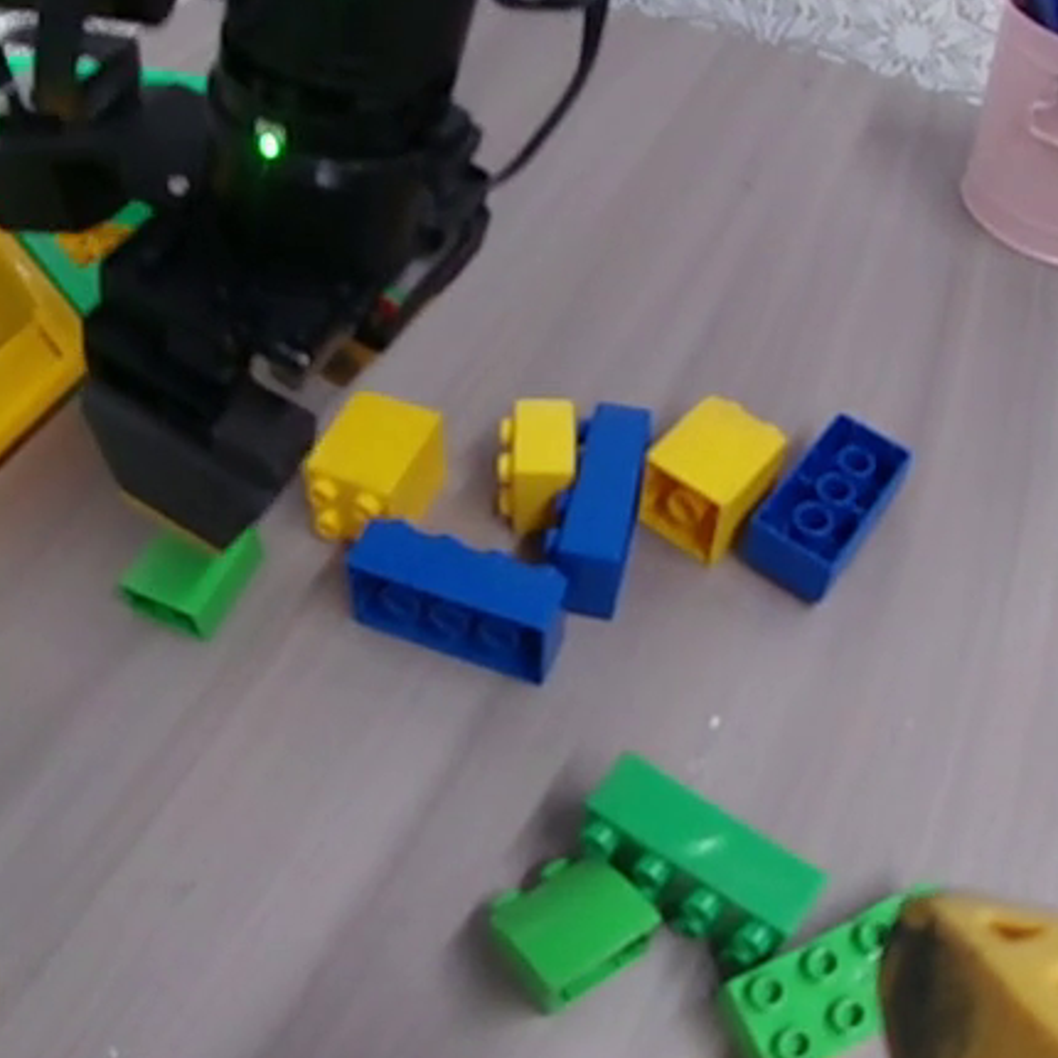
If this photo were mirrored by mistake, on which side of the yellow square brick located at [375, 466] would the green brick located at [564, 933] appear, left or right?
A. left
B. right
A
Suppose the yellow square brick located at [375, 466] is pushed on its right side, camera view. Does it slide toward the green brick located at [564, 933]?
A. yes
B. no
B
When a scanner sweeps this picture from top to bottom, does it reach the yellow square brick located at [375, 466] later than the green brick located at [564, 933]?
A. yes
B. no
B
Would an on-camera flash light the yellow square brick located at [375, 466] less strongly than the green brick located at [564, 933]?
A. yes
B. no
A
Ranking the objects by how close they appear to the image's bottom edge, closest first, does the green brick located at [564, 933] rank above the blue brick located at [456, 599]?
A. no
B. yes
B
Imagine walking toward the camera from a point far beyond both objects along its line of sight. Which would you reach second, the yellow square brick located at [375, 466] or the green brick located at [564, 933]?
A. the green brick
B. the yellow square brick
A
